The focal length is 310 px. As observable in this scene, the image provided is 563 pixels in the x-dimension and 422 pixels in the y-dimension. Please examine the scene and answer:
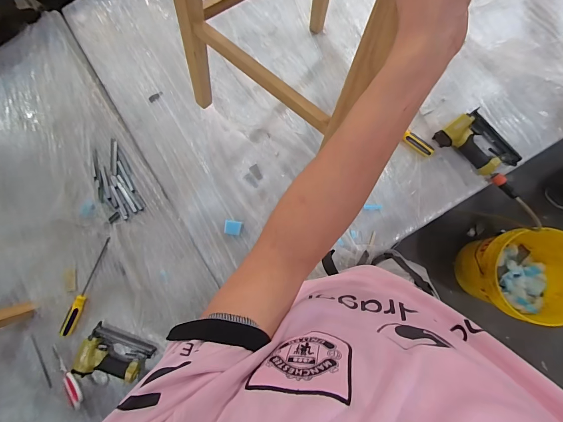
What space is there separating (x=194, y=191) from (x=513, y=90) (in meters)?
0.932

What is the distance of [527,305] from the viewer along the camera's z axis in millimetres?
1098

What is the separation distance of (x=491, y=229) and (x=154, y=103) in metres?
1.443

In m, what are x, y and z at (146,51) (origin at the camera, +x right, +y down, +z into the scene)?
(-0.418, -0.492, 0.950)

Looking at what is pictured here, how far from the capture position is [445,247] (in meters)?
1.398

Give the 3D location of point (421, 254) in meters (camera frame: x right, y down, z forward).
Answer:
(0.637, 0.198, 1.402)

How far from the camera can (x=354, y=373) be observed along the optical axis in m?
0.215

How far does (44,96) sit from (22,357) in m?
0.787

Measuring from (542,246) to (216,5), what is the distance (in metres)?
1.351

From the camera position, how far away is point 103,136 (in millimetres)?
928

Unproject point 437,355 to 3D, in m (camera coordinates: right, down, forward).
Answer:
(0.120, 0.110, 0.236)

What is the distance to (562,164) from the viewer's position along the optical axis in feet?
4.562

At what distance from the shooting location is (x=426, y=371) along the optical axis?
0.723 ft

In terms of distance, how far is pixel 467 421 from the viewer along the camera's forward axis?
183 mm

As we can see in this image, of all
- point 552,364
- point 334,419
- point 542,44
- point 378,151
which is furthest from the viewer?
point 552,364

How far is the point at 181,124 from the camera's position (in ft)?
3.022

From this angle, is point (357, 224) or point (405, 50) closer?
point (405, 50)

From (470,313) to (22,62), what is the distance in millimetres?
1937

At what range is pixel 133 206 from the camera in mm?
898

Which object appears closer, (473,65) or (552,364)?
(473,65)

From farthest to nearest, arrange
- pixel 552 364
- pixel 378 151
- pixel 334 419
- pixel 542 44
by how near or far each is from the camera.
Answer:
1. pixel 552 364
2. pixel 542 44
3. pixel 378 151
4. pixel 334 419

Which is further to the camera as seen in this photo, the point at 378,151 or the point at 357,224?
the point at 357,224

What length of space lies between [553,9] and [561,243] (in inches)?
29.58
